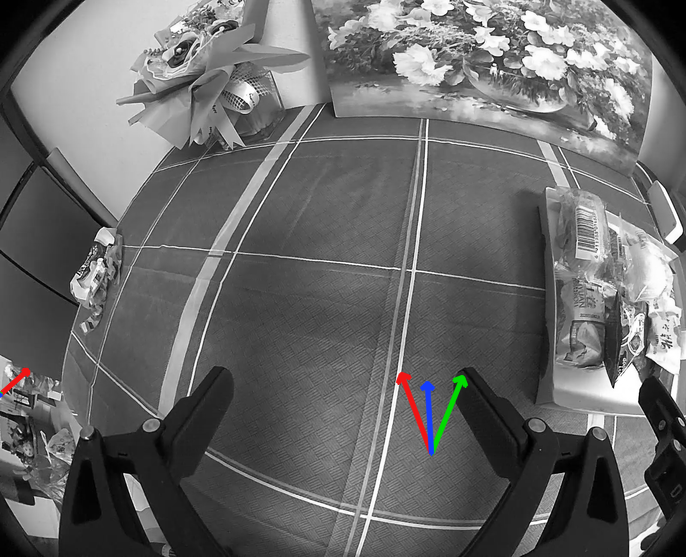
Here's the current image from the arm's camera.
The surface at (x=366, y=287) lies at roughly 24.0 cm from the camera.
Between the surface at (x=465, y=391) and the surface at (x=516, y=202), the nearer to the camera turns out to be the surface at (x=465, y=391).
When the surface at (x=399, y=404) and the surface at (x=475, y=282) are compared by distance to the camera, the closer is the surface at (x=399, y=404).
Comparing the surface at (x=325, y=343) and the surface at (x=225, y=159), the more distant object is the surface at (x=225, y=159).
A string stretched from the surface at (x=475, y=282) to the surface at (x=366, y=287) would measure 10.2 cm.
